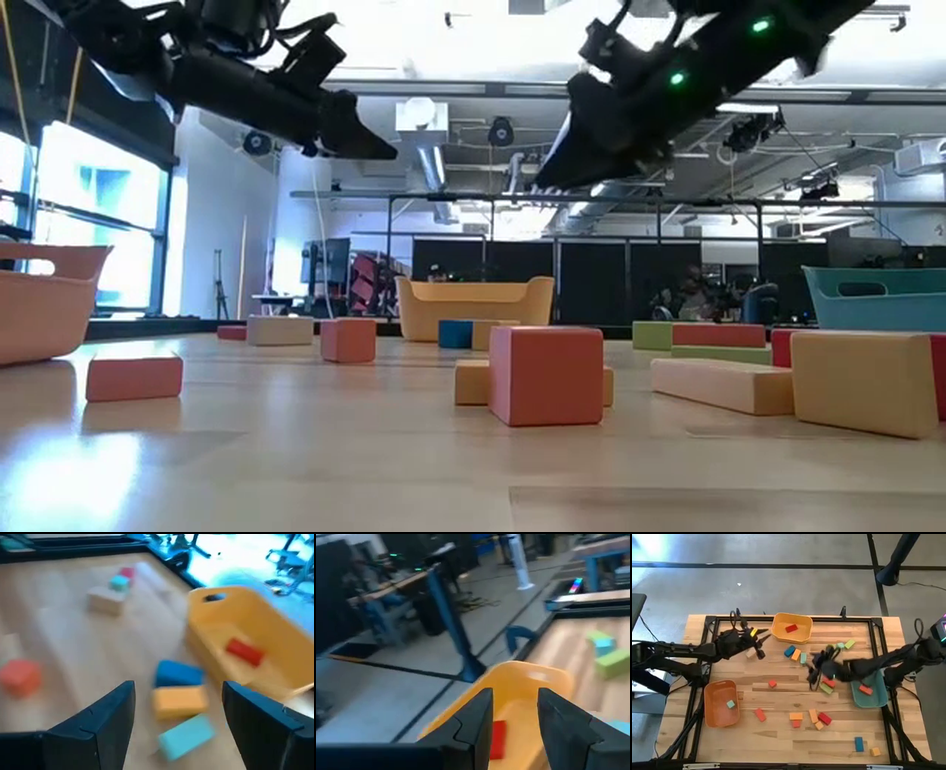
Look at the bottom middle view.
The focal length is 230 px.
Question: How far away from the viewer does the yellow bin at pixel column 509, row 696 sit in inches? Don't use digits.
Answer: Sixteen inches.

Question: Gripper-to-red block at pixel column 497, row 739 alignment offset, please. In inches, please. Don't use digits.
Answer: Zero inches to the left, seven inches down.

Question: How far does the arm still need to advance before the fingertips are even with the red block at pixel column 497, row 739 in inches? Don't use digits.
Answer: Seven inches.

